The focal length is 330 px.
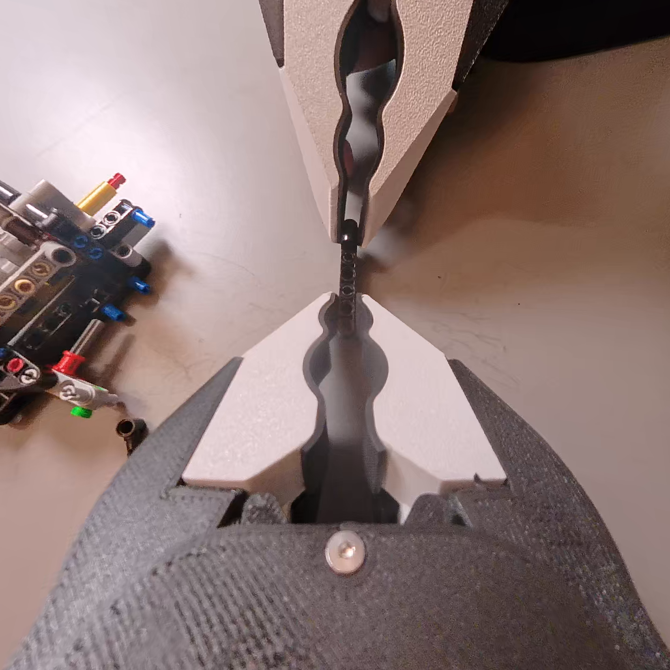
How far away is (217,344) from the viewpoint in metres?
0.152

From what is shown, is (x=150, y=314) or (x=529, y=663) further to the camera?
(x=150, y=314)

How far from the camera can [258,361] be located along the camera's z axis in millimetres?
95

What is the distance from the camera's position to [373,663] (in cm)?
4.1

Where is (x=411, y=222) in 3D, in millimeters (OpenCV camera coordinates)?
(41, -59, 167)

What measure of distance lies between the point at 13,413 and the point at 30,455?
1.9 centimetres

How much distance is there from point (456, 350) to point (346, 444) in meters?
0.065

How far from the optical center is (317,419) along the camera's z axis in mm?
77

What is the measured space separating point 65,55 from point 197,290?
0.586ft

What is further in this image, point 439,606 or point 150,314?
point 150,314

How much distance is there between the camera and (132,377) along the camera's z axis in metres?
0.148

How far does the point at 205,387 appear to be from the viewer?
8.7 centimetres

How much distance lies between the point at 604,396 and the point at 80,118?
0.306 m

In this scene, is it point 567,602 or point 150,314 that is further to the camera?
point 150,314

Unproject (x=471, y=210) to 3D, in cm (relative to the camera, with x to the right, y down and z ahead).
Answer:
(7.3, -6.7, 16.9)

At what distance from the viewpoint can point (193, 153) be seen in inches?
7.08

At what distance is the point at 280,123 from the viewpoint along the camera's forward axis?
185mm

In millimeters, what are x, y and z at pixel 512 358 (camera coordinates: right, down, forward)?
(83, 10, 148)

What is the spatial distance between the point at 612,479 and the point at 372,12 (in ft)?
0.710

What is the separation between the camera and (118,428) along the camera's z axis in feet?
0.443

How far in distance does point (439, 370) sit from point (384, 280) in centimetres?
7.7
